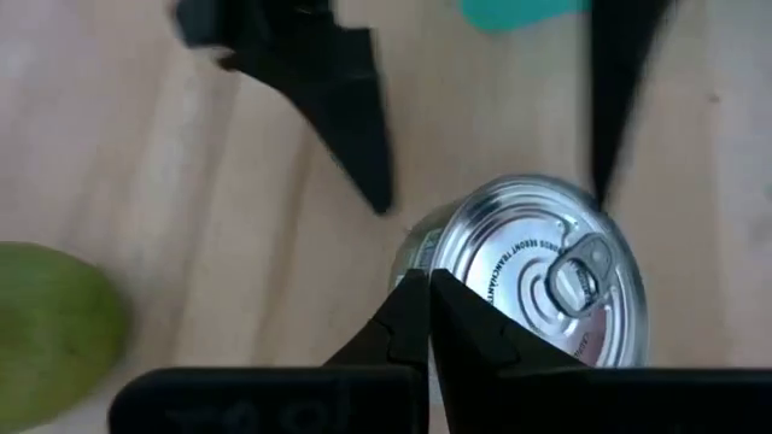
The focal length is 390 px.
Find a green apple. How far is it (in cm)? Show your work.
Pixel: (63, 312)
Edges: (64, 253), (64, 409)
Size in pixels = 409 - 253 = 156 px
True size ~ 6.3 cm
Distance from the camera = focal length * true size / size in pixels = 390 * 6.3 / 156 = 15.8 cm
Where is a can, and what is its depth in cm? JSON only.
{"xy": [526, 241], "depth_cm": 12.2}
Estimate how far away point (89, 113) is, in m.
0.217
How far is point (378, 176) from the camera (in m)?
0.151
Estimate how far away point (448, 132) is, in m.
0.190
